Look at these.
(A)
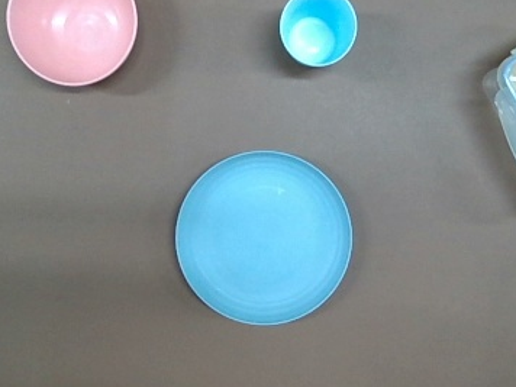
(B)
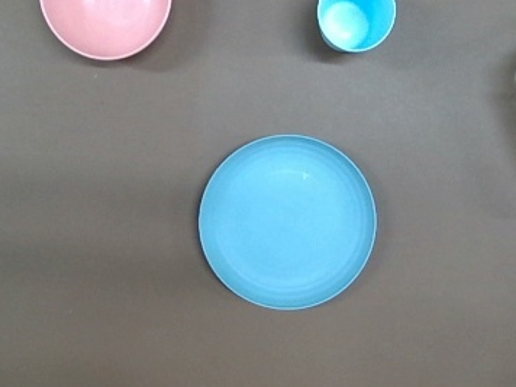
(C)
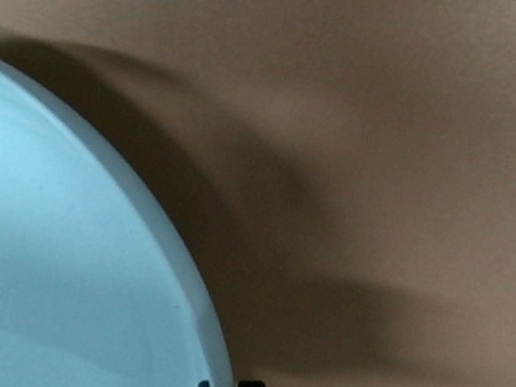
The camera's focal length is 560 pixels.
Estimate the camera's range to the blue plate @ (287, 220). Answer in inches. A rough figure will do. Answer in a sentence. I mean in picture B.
The distance from the camera to the blue plate @ (287, 220) comes out to 26 inches.
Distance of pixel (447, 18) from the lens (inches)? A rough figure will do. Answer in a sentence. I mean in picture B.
Pixel (447, 18) is at a depth of 25 inches.
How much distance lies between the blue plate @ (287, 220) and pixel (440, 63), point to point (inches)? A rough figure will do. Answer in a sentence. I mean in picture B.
The blue plate @ (287, 220) and pixel (440, 63) are 10 inches apart.
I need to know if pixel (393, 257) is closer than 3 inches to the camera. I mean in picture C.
No.
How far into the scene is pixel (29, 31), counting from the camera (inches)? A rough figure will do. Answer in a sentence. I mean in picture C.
Pixel (29, 31) lies at roughly 6 inches from the camera.
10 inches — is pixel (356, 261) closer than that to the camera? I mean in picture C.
Yes.
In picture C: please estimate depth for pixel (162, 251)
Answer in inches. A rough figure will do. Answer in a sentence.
Looking through the camera, pixel (162, 251) is about 5 inches away.
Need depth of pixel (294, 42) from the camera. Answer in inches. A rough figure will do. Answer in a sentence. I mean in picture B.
Pixel (294, 42) appears at a camera distance of 25 inches.
